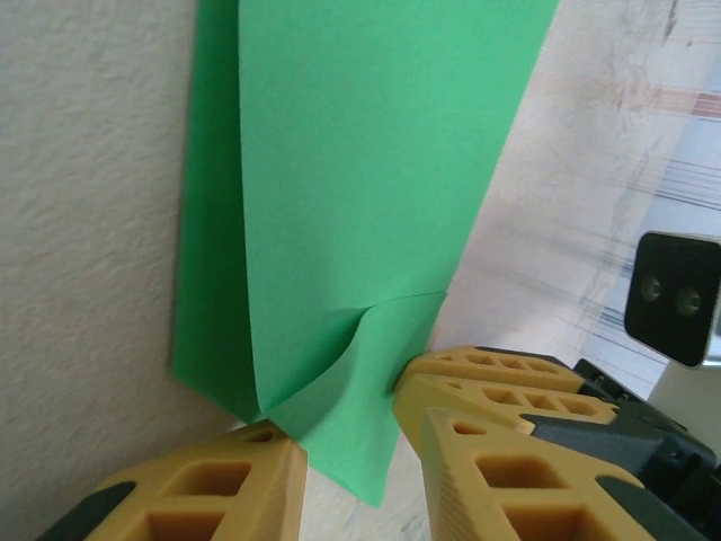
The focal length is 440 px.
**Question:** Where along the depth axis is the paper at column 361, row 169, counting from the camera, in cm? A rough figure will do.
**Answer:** 9 cm, roughly.

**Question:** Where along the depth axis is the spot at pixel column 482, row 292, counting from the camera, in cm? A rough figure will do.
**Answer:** 18 cm, roughly.

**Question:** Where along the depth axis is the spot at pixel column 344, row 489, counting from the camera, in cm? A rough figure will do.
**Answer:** 15 cm, roughly.

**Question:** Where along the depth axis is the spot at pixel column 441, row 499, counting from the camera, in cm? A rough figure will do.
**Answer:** 7 cm, roughly.

